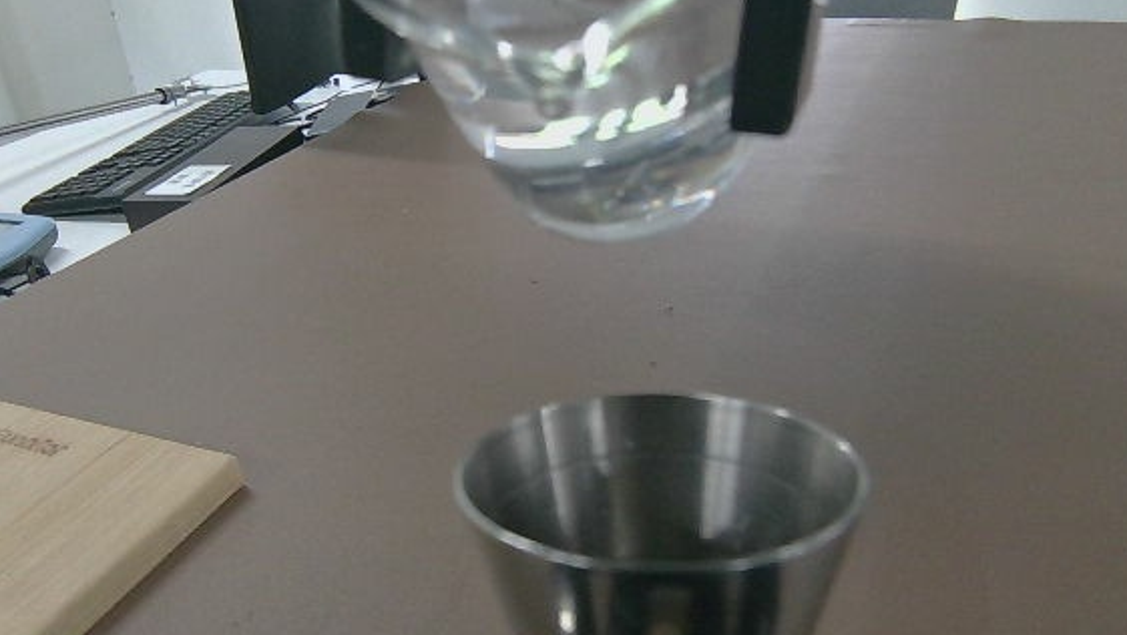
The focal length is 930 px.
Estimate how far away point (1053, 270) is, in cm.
56.3
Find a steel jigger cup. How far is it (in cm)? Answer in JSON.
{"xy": [663, 533], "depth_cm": 12.8}
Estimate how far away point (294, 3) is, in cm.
93.4
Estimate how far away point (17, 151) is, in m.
1.26
